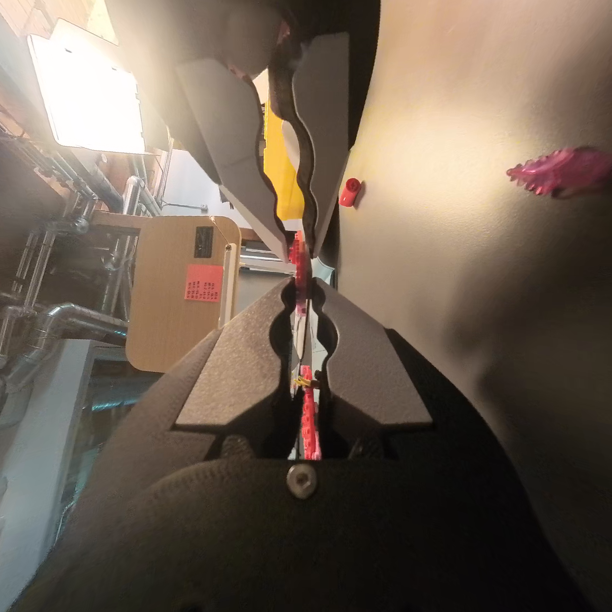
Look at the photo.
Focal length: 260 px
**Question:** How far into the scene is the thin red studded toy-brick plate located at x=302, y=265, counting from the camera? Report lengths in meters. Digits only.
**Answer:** 0.128

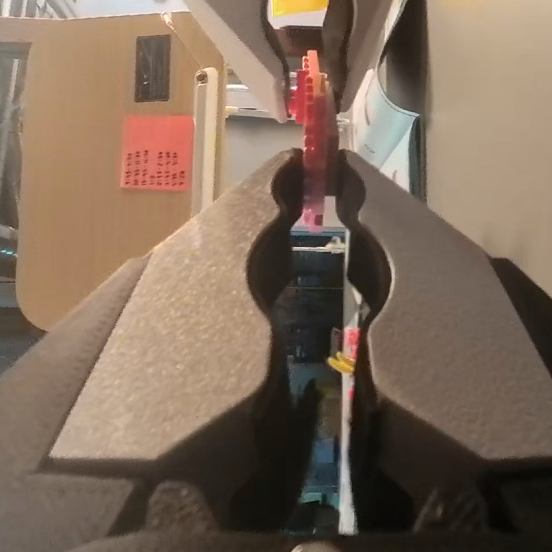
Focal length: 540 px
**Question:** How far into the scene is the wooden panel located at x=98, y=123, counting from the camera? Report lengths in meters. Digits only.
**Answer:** 0.583

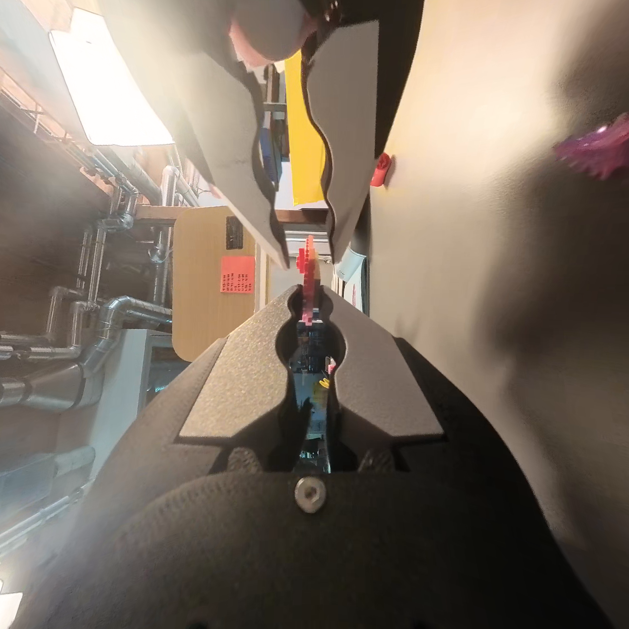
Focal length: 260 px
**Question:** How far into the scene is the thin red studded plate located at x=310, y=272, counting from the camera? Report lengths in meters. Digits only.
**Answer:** 0.127

